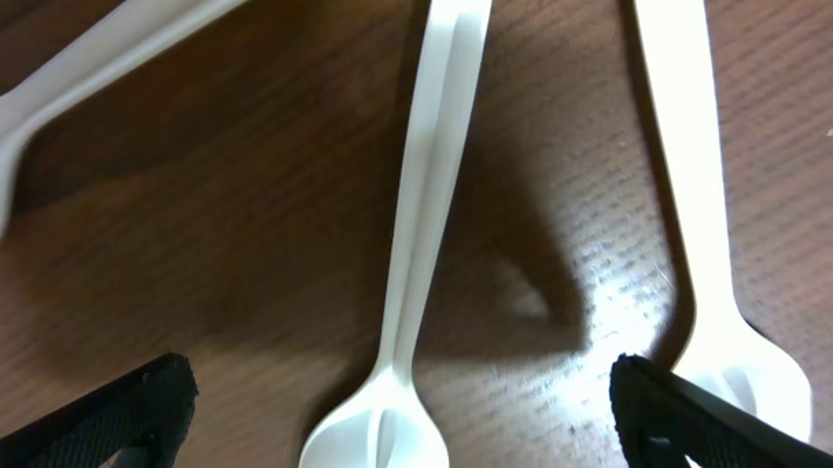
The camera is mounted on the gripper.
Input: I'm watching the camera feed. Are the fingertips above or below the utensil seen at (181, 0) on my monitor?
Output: below
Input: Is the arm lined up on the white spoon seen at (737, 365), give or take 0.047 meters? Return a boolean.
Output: false
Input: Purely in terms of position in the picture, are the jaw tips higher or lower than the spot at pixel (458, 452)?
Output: higher
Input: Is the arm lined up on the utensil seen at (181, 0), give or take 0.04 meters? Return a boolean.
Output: false
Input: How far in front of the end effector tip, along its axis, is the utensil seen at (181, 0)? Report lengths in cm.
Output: approx. 2.3 centimeters
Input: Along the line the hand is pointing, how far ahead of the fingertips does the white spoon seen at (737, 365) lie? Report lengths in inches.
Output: approx. 0.3 inches
